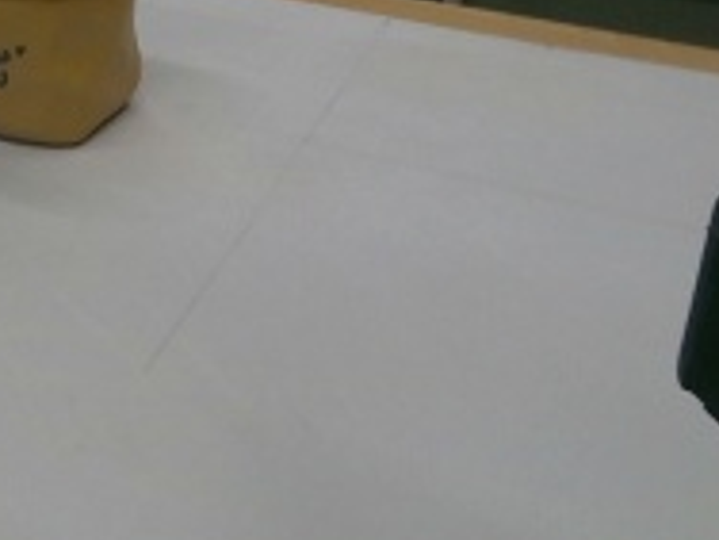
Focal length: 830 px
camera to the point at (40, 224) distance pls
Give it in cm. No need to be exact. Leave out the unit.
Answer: 25
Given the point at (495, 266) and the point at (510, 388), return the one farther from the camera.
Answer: point at (495, 266)
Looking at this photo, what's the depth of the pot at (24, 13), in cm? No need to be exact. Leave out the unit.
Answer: 25
